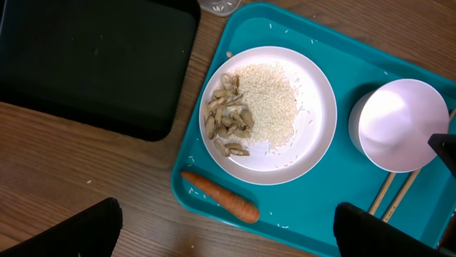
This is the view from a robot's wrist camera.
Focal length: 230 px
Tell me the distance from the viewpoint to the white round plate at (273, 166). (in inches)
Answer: 13.3
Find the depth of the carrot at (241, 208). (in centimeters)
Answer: 32.0
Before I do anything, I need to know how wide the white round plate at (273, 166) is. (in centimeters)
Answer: 18.6
